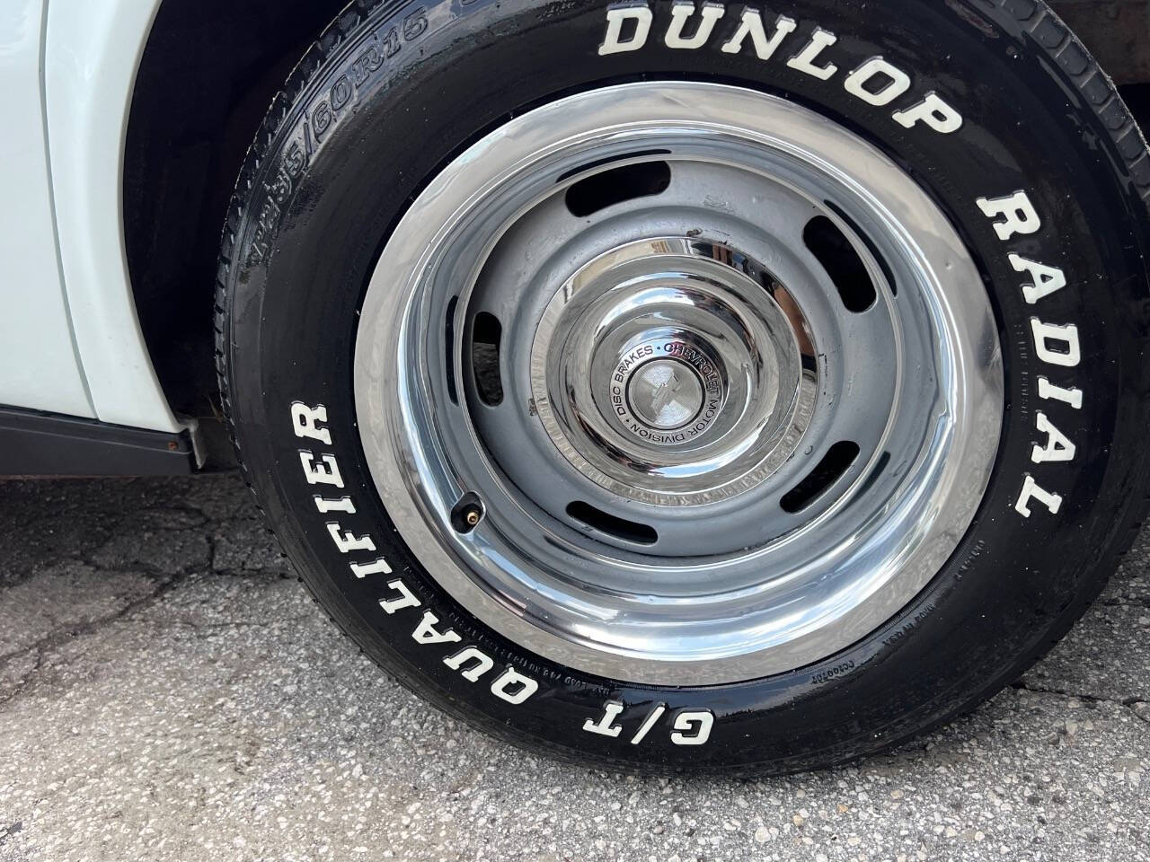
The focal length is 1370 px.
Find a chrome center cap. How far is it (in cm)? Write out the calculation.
Location: (673, 373)
Edges: (533, 345), (813, 398)
Span in the image = √((813 - 533)² + (398 - 345)²) = 285 px
True span ≈ 18.2 cm
Distance from the camera = focal length · true span / span in the image = 1370 · 18.2 / 285 = 87.5 cm
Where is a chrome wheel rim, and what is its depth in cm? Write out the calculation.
Location: (662, 349)
Edges: (359, 331), (998, 437)
Span in the image = √((998 - 359)² + (437 - 331)²) = 648 px
True span ≈ 41.1 cm
Distance from the camera = focal length · true span / span in the image = 1370 · 41.1 / 648 = 86.9 cm
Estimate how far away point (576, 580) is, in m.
0.914
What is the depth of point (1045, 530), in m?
0.813
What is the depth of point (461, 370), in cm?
90.3
